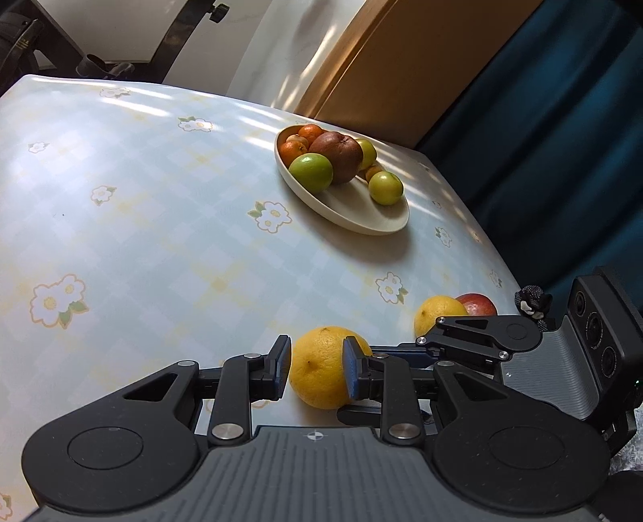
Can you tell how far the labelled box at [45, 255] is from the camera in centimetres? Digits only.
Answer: no labelled box in this image
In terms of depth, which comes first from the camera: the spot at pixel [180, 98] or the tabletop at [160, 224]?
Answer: tabletop at [160, 224]
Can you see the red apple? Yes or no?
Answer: yes
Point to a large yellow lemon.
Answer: [321, 368]
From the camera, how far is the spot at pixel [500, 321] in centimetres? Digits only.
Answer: 20.5
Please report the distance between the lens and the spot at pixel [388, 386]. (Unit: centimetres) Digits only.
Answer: 8.3
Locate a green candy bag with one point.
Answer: not visible
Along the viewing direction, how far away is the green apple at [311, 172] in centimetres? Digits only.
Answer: 30.2
